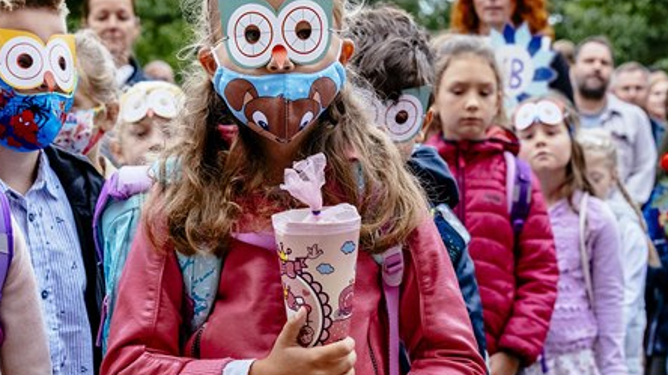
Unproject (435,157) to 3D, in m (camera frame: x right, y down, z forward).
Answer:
(0.34, -0.10, 3.82)

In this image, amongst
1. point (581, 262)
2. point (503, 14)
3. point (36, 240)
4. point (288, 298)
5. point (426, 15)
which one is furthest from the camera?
point (426, 15)

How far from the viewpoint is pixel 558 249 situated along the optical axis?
212 inches

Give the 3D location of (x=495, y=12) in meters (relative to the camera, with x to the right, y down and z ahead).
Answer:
(0.91, -0.99, 6.45)

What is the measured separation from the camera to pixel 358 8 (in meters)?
3.01

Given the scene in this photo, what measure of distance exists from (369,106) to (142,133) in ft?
6.57

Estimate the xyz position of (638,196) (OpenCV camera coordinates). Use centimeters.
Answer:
(239, 7, 902)

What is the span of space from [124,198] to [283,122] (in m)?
0.70

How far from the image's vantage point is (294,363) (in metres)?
2.35

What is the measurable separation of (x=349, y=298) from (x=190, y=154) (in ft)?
1.96

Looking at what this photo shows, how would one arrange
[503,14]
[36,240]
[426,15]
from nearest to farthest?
[36,240] < [503,14] < [426,15]

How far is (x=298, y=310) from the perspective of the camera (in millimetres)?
2356

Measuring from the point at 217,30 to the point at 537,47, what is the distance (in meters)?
3.54

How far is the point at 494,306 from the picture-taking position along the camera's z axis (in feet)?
14.6

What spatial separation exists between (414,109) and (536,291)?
1227 millimetres

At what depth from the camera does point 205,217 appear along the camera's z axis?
258 centimetres

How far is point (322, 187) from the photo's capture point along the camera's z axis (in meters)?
2.69

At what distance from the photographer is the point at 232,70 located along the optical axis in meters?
2.62

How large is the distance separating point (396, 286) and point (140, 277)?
1.97ft

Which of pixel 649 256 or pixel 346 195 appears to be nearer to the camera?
pixel 346 195

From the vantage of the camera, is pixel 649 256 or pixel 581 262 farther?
pixel 649 256

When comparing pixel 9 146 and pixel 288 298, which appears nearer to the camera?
pixel 288 298

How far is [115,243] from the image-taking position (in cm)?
306
